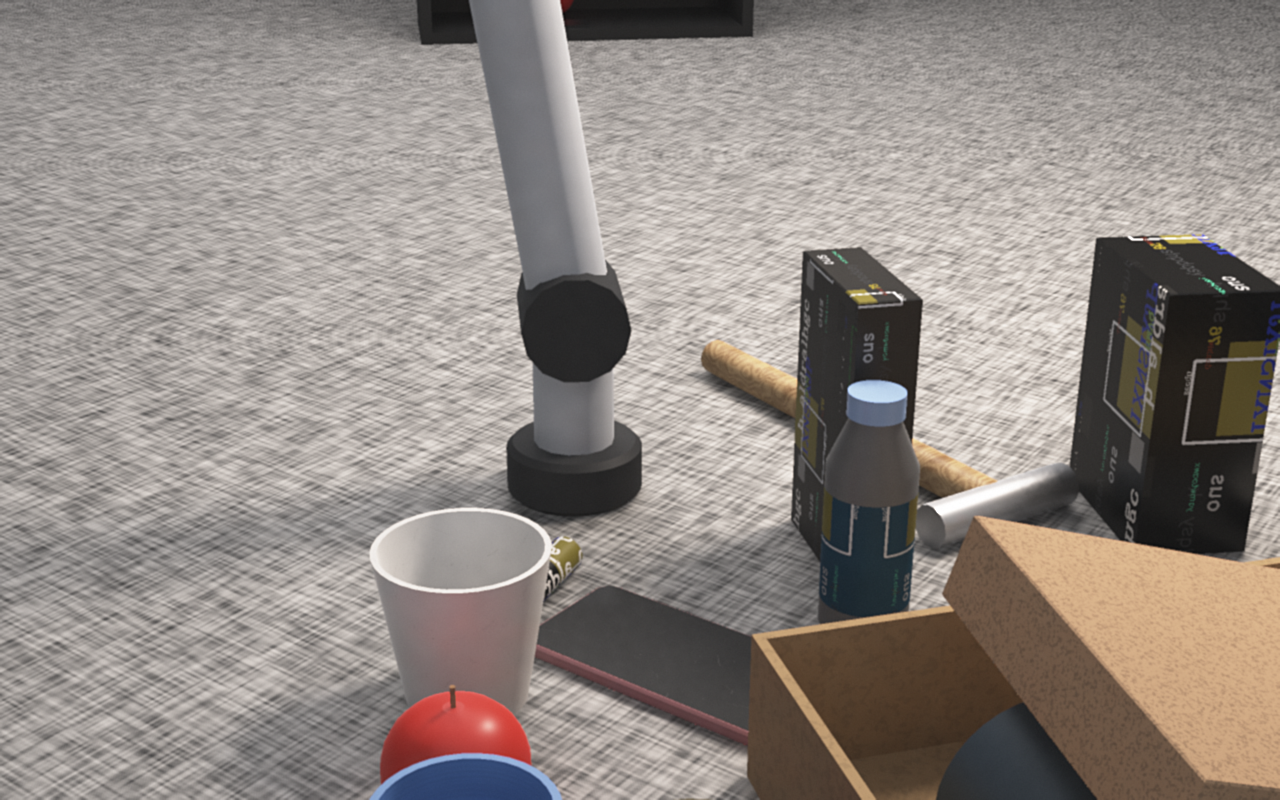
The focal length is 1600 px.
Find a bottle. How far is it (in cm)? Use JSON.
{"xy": [869, 509], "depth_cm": 81.6}
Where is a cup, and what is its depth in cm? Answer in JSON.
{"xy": [465, 621], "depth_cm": 73.6}
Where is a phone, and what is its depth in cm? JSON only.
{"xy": [655, 657], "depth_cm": 81.5}
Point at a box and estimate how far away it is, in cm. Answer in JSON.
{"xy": [1174, 391], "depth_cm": 89.4}
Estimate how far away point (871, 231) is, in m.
1.544
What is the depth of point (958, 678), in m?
0.743
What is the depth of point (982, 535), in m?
0.655
